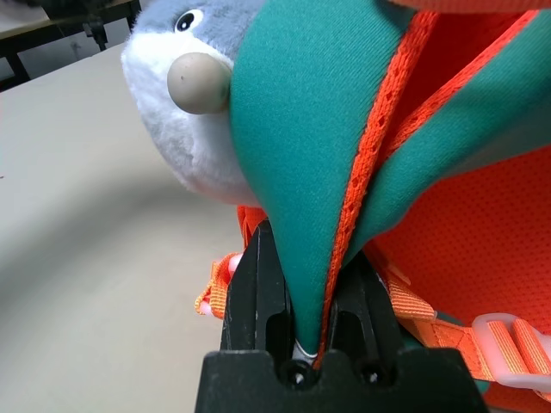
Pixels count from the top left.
Input: Which is farther from the spot the photo was taken from, the point at (179, 280) or the point at (382, 115)?
a. the point at (382, 115) b. the point at (179, 280)
Output: b.
Input: How much distance separates the camera from the point at (104, 360)?
a. 51 cm b. 25 cm
Output: b.
Input: What's the front-to-back distance from the point at (460, 103) to the point at (26, 190), relative to the camera?
a. 36 cm b. 168 cm c. 77 cm
Output: a.
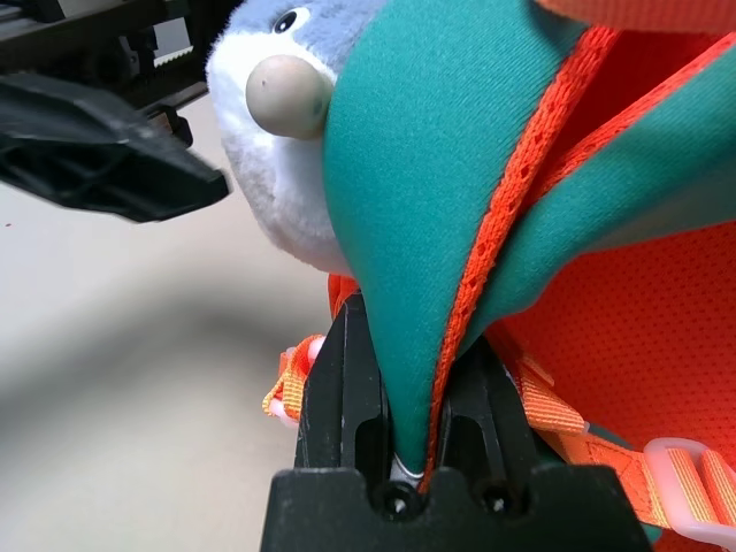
Input: Which is farther from the spot the photo was taken from, the point at (276, 209) or the point at (524, 461)?
a. the point at (524, 461) b. the point at (276, 209)
Output: b.
Input: How much distance separates the camera from the point at (595, 183)?
a. 4 cm b. 2 cm c. 7 cm
Output: c.
Input: What's the front-to-back distance from the point at (650, 165) to the point at (242, 285), relative to the camera?
a. 29 cm b. 17 cm
Output: a.
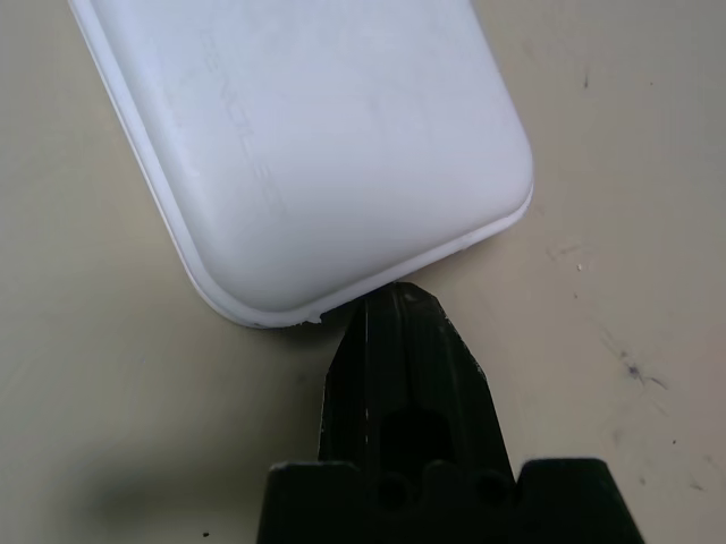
Input: Which is farther from the spot the photo was taken from, the point at (712, 307) or the point at (49, 282)?
a. the point at (712, 307) b. the point at (49, 282)
Output: a.
Input: How much distance separates the camera from the point at (153, 427)?
a. 5 cm b. 10 cm
Output: b.
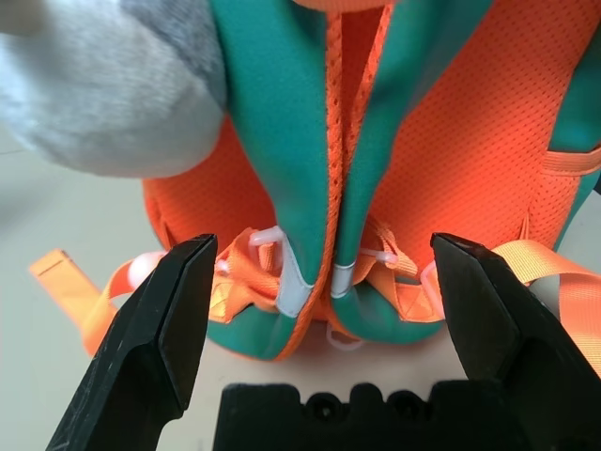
Input: Which is farther from the spot the photo was taken from, the point at (100, 394) or the point at (167, 230)?
a. the point at (167, 230) b. the point at (100, 394)
Output: a.
Input: How much distance separates the camera from the point at (242, 274)?
a. 8 cm b. 4 cm c. 14 cm
Output: c.
